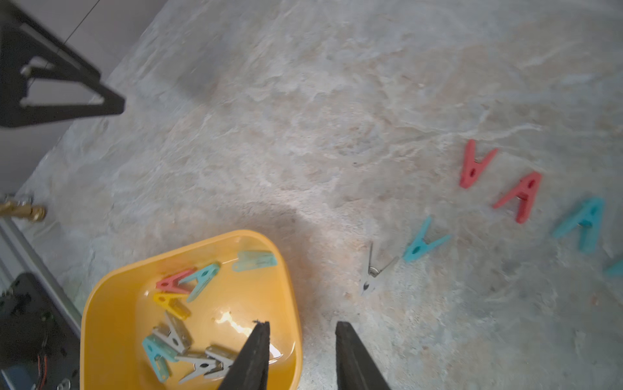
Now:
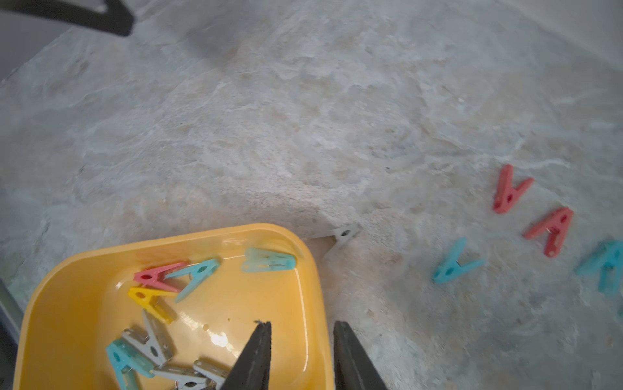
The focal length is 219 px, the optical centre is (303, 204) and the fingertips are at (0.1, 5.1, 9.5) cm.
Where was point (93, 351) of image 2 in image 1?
[133, 345]
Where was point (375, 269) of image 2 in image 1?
[349, 256]
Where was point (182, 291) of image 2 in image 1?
[191, 292]
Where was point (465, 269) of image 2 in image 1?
[431, 245]
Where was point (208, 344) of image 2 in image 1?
[215, 333]
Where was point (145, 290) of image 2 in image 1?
[165, 294]
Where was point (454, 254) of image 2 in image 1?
[421, 233]
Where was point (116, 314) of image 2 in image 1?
[147, 316]
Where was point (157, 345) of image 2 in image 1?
[177, 336]
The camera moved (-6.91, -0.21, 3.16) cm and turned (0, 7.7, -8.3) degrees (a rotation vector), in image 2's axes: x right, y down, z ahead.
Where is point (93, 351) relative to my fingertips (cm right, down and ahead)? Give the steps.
In image 1: (133, 345)
Lens distortion: small, but non-square pixels can throw off triangulation
Depth by eye ≈ 22.0 cm
Right of the camera ≈ -21.3 cm
Down from the camera ≈ 13.8 cm
Offset = (right, down, depth) − fingertips = (-21.3, 13.8, 22.0) − (0.1, 5.1, 9.5) = (-21.4, 8.7, 12.5) cm
Would closing now pinch that exact spot? no
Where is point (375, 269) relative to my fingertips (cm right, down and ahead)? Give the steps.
In image 1: (349, 256)
Lens distortion: small
Corrected for the turn = (349, 256) rotated by (0, -7.7, 8.3) degrees = (311, 259)
Disparity in x = 311 − 375 = -64 px
Pixels from centre = 311 − 303 = 8 px
Depth = (focal length × move right − pixels from centre × move ahead) / disparity = (219 × (-6.91) − 8 × 3.16) / (-64) = (-1513.29 − 25.28) / (-64) = -1538.57 / (-64) = 24.0 cm
Right of the camera ≈ 7.9 cm
Down from the camera ≈ 6.7 cm
Offset = (right, down, depth) − fingertips = (7.9, 6.7, 24.0) − (0.1, 5.1, 9.5) = (7.8, 1.6, 14.5) cm
Would closing now pinch that exact spot? no
